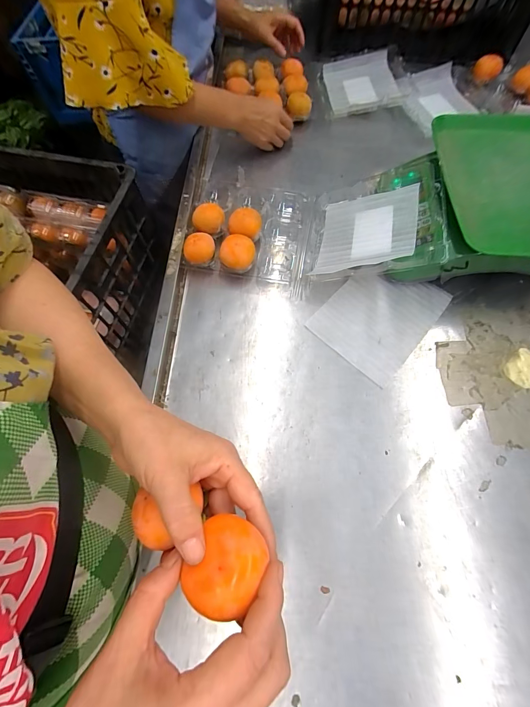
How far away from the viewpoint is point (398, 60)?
0.786m

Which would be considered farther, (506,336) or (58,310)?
(506,336)

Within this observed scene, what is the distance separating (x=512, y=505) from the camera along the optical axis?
410mm

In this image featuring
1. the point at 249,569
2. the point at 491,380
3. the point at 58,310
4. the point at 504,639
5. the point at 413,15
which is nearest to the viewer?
the point at 249,569

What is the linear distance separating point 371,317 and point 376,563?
1.098 ft

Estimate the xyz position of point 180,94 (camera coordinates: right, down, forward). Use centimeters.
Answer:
(-13.7, -42.1, 51.8)

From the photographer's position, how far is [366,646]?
34.7cm

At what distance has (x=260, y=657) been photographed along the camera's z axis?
0.524 feet

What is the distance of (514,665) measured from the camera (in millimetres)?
344

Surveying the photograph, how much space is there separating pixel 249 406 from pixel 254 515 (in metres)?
0.239

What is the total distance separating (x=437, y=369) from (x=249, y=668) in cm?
44.2

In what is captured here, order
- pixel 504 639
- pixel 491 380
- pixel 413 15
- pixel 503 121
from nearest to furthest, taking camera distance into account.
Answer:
pixel 504 639 → pixel 491 380 → pixel 503 121 → pixel 413 15

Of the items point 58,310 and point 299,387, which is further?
point 299,387

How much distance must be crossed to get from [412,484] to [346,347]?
0.205m

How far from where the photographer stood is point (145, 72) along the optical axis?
0.498m

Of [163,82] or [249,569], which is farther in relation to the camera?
[163,82]

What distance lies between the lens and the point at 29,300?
0.850 ft

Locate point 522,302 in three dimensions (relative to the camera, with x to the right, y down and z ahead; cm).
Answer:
(42.5, -8.5, 52.7)

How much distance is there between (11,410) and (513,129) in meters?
0.797

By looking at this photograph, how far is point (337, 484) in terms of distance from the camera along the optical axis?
41.3cm

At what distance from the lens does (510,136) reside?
0.544 m

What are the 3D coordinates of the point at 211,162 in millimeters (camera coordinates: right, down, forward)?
(-112, -404, 675)

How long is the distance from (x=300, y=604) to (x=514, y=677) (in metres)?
0.235
